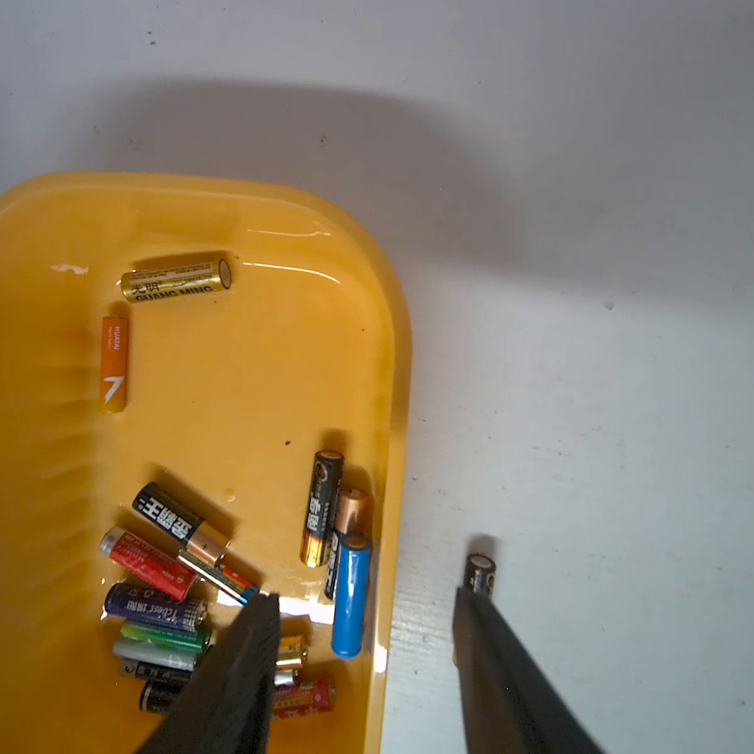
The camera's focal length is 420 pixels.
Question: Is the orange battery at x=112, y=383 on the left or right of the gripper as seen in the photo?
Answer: left

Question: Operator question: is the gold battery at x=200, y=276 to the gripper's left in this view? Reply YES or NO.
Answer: YES

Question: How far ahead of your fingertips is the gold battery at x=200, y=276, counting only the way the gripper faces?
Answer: about 12.4 cm

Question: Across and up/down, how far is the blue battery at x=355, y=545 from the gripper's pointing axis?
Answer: left 0.3 cm / down 5.7 cm

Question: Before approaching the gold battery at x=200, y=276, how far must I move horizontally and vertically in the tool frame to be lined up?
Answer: left 7.3 cm / up 4.0 cm

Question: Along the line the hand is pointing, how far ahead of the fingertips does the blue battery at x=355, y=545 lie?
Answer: about 7.2 cm

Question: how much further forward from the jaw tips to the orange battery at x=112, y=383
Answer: about 11.5 cm

